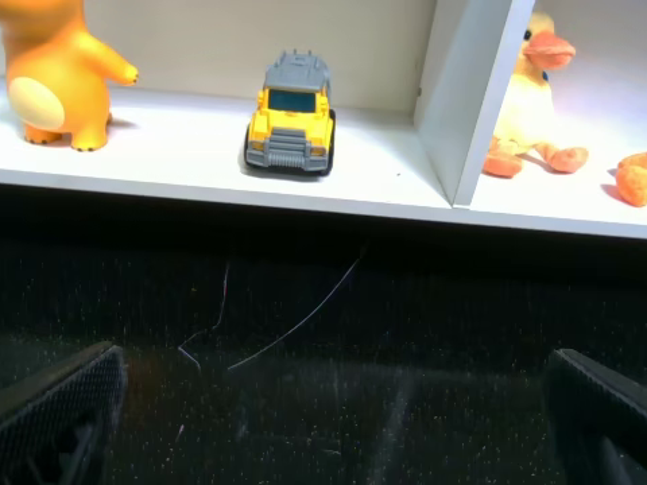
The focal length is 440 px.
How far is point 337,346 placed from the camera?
0.31 meters

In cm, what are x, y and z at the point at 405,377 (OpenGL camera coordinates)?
(5.4, -9.0, -29.3)

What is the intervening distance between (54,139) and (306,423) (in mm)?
277

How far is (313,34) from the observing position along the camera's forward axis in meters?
0.42

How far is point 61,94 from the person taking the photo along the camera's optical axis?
11.26 inches

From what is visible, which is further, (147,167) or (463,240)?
(463,240)

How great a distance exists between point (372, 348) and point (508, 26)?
0.22 m

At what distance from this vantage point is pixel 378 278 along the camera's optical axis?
0.38 meters

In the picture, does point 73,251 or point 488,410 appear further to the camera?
point 73,251

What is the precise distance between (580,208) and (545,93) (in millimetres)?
102

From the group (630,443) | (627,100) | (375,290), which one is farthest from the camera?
(627,100)

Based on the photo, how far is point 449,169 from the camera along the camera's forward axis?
316 mm

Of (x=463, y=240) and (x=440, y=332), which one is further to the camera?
(x=463, y=240)

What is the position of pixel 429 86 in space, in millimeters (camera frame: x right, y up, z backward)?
(95, 140, -395)

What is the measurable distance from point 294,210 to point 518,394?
262 mm

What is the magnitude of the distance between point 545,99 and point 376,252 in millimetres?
186

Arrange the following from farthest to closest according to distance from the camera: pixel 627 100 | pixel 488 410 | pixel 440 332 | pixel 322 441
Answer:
pixel 627 100, pixel 440 332, pixel 488 410, pixel 322 441

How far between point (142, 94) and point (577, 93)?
414 millimetres

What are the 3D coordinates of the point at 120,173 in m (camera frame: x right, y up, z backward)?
(-0.140, 0.048, -0.294)

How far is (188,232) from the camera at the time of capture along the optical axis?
0.41m

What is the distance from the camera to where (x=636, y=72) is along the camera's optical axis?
395 mm

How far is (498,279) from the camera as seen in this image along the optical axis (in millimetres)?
394

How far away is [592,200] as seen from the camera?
0.33m
